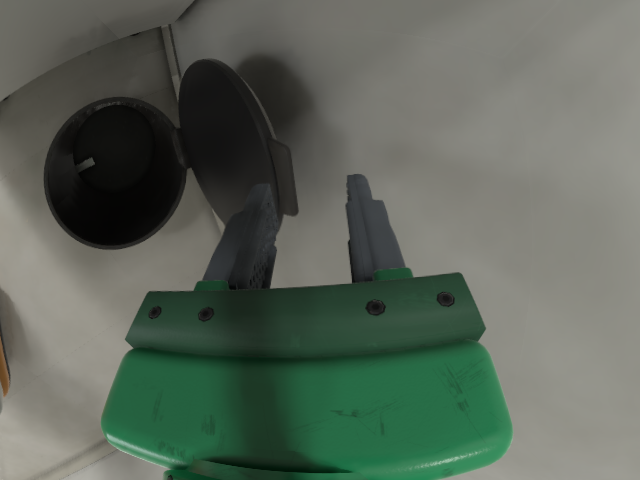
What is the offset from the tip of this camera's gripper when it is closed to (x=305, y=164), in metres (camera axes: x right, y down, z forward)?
(-0.013, -0.070, 0.171)

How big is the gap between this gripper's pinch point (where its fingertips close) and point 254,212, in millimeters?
41

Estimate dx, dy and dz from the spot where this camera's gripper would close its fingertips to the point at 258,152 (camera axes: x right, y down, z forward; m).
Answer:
(-0.050, -0.056, 0.078)

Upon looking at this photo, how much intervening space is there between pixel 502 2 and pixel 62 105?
0.816 meters

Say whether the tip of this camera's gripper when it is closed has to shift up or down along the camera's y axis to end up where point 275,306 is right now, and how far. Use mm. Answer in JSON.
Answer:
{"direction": "down", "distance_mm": 39}

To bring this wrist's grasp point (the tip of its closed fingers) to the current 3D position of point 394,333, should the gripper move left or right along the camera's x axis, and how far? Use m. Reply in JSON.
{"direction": "right", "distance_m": 0.022}

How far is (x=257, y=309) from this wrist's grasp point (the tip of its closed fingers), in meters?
0.096

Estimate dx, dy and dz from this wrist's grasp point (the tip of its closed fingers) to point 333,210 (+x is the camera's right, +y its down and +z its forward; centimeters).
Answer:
(2.2, -1.3, 17.5)

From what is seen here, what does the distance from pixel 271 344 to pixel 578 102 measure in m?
0.185

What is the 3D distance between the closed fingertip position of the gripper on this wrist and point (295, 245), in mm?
320

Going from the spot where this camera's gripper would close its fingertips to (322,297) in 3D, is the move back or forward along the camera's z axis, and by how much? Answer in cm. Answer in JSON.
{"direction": "back", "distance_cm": 8.6}

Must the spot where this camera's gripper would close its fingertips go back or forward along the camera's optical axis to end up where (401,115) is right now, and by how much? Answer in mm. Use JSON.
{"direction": "forward", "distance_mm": 37}

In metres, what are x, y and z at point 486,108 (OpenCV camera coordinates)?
(0.106, -0.084, 0.135)

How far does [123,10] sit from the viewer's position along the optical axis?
0.680 ft

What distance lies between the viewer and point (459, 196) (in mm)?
186

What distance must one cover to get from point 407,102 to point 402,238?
13.1cm

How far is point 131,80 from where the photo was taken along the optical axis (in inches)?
19.18

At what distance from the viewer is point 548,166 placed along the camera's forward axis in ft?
0.393

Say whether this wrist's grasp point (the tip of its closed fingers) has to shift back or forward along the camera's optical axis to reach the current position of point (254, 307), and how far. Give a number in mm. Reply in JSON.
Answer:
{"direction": "back", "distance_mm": 86}

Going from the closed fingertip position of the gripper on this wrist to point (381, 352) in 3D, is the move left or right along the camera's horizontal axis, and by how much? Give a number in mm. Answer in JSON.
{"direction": "right", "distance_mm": 18}
